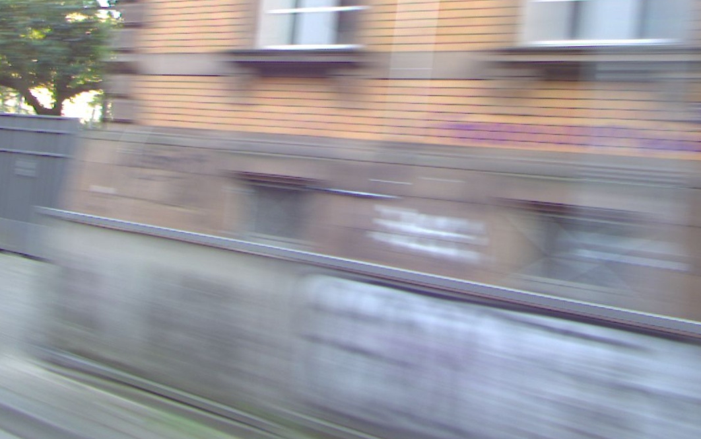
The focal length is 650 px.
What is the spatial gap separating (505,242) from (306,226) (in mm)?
2133

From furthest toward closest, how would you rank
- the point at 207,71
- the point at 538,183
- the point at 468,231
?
the point at 207,71, the point at 468,231, the point at 538,183

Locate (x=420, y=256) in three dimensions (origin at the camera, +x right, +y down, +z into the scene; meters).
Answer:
(0.64, 0.32, 5.91)

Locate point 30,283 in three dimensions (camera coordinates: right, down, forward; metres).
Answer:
(-3.54, 0.69, 7.20)

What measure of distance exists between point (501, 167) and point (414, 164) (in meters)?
0.81

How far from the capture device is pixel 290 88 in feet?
22.7

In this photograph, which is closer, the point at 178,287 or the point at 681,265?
the point at 178,287

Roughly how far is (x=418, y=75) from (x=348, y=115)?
0.83 metres

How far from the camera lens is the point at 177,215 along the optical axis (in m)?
7.30

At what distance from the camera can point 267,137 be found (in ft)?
22.9

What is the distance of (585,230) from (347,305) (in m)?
2.83

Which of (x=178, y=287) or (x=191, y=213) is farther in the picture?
(x=191, y=213)

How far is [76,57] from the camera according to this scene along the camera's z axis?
1273cm

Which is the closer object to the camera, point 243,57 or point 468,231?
point 468,231

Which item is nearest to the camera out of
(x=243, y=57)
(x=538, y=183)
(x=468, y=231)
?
(x=538, y=183)

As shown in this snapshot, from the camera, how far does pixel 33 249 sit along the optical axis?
855cm

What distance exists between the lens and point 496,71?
585cm

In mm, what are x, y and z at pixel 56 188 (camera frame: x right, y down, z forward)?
(-3823, -393, 8462)

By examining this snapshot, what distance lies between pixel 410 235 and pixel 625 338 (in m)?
3.29

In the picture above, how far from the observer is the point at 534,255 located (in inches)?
220

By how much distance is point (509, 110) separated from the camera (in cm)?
578

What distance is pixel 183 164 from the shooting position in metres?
7.30

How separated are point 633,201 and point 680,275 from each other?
8.39ft
